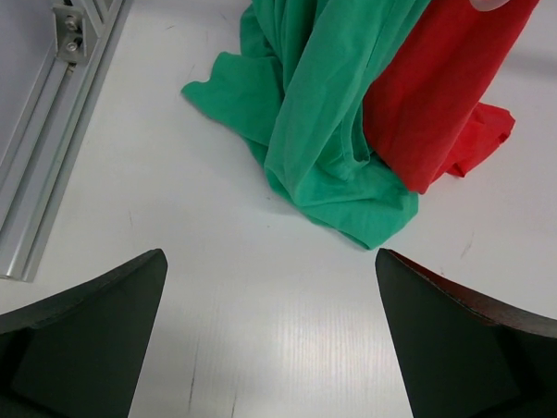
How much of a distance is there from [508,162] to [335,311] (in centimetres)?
30.6

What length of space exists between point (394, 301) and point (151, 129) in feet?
1.234

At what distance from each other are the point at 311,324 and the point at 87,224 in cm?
25.6

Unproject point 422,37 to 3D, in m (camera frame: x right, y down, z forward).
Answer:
(0.095, -0.113, 0.240)

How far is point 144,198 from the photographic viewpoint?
1.297 feet

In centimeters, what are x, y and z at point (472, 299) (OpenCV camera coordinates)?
(4.9, 2.3, 9.2)

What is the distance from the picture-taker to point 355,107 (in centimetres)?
28.0

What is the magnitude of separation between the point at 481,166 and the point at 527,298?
0.542 feet

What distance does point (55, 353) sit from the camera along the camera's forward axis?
7.4 cm

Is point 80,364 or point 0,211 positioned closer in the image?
point 80,364

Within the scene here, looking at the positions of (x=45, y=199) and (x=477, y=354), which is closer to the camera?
(x=477, y=354)

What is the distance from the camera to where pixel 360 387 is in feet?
1.156

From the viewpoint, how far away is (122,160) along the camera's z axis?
408mm

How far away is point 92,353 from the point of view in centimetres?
9.0

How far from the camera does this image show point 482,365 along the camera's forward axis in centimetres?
7.5

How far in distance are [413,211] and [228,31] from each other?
1.112ft

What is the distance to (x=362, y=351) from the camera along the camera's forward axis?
0.365 metres

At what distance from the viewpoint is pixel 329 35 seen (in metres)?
0.226

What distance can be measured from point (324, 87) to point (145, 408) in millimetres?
316

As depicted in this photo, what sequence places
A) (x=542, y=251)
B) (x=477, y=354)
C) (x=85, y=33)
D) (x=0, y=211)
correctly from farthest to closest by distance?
(x=542, y=251) > (x=85, y=33) > (x=0, y=211) > (x=477, y=354)

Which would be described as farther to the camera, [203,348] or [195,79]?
[195,79]

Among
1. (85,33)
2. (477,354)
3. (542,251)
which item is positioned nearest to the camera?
(477,354)

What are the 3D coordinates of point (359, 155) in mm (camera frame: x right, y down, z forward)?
(85, -56, 382)
